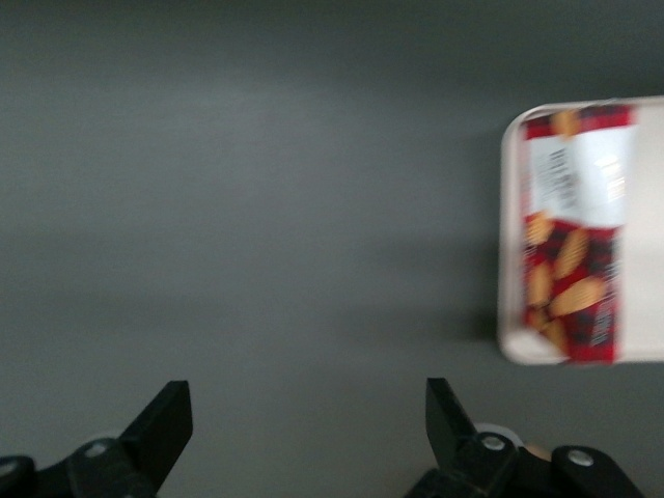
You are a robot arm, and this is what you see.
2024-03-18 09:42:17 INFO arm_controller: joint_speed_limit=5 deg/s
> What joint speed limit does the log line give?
5 deg/s
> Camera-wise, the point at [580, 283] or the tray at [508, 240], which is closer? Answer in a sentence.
The nearer one is the point at [580, 283].
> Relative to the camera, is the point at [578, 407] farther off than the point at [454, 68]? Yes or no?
Yes
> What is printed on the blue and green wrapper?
The wrapper is red and white, with almonds pictured
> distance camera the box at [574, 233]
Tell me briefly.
34.1cm, roughly.
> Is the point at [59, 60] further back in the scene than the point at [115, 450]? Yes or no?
Yes
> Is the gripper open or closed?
The gripper is open, with its two fingers wide apart.
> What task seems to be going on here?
Possibly picking or placing a packaged snack
